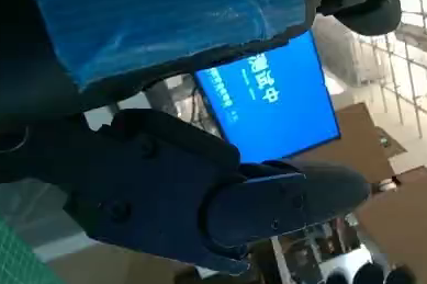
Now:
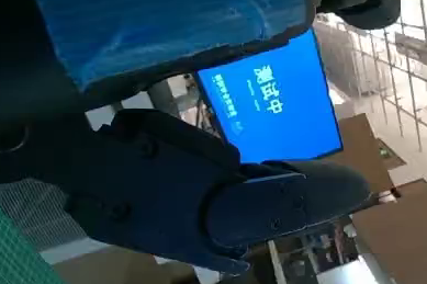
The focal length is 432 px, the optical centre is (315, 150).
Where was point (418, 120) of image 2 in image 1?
[418, 107]
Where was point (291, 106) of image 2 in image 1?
[288, 96]
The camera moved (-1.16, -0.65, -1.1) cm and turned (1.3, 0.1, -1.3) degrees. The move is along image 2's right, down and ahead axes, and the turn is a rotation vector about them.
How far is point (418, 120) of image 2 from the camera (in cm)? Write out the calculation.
Same point in image 1: (418, 107)
Lens distortion: small
Without the rotation = (418, 107) rotated by (-1.3, -0.1, 1.3) degrees = (418, 119)
Parallax in y = 119 − 120 = -1 px, too small to triangulate
Depth by eye ≈ 484.1 cm
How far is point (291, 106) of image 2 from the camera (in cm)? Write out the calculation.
Same point in image 1: (288, 96)
Lens distortion: small
Without the rotation = (288, 96) rotated by (-1.3, -0.1, 1.3) degrees = (288, 105)
Parallax in x = 288 − 291 = -3 px, too small to triangulate
Depth by eye ≈ 132.7 cm
